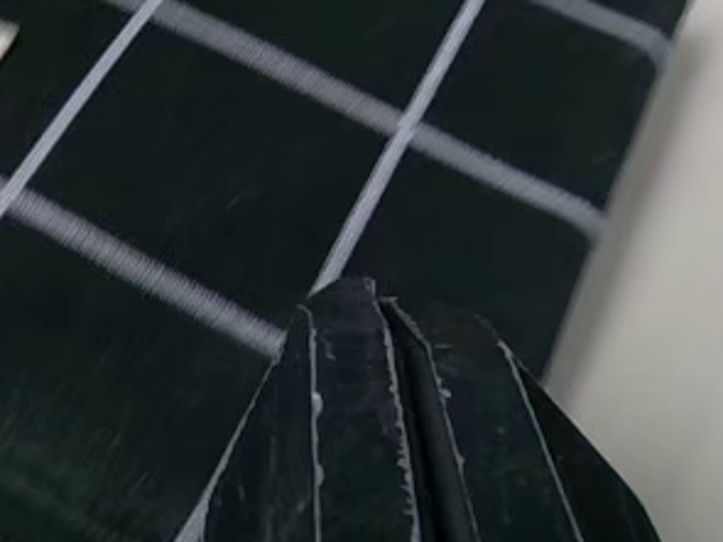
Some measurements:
What distance separates pixel (278, 224) from the camera?
124 mm.
closer to camera: pixel (131, 52) or pixel (393, 440)?
Pixel (393, 440).
Measure pixel (393, 440) to pixel (278, 224), straight line.
59 mm.
How far is pixel (493, 72) from where the picture was taken?
154 mm.
